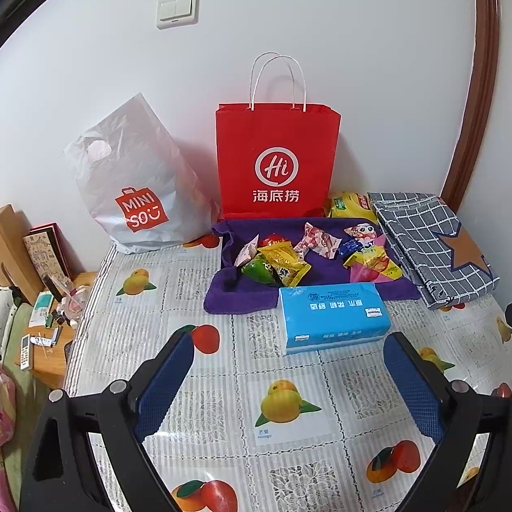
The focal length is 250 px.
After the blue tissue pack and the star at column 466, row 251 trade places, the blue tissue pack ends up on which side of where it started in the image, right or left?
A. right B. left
A
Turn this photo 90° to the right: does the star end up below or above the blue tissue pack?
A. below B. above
A
